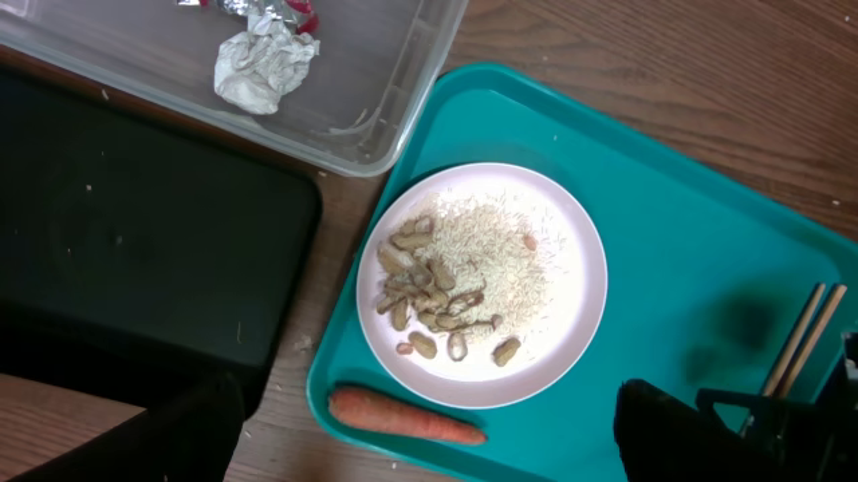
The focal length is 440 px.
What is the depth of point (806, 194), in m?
0.36
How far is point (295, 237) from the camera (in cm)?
31.5
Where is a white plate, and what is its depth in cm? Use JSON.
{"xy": [477, 387], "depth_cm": 34.3}
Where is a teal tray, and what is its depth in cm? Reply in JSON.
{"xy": [719, 259], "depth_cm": 35.7}
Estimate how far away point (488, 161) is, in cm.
32.3
